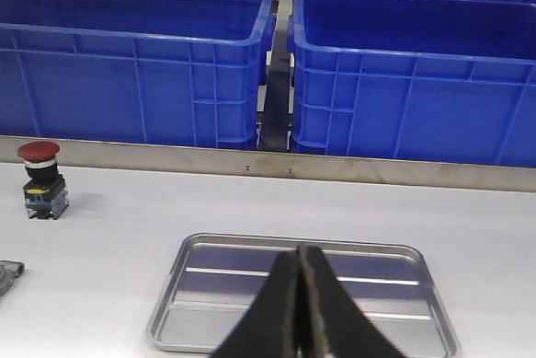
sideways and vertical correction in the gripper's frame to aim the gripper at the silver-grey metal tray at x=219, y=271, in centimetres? It's 7.2 centimetres to the left and 17.2 centimetres down.
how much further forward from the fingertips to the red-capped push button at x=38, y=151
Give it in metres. Approximately 0.334 metres.
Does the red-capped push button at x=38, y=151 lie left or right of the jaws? Left, that's it.
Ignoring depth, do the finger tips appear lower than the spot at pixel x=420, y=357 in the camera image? No.
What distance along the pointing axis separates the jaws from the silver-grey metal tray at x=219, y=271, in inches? Estimated 10.2 inches.
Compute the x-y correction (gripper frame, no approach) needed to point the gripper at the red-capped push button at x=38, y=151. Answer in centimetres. The in-plane displacement from the gripper axis to the red-capped push button at x=38, y=151 amounts to 26.1 centimetres to the left and 8.3 centimetres down.
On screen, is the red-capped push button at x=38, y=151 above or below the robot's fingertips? The red-capped push button at x=38, y=151 appears above the robot's fingertips in the image.
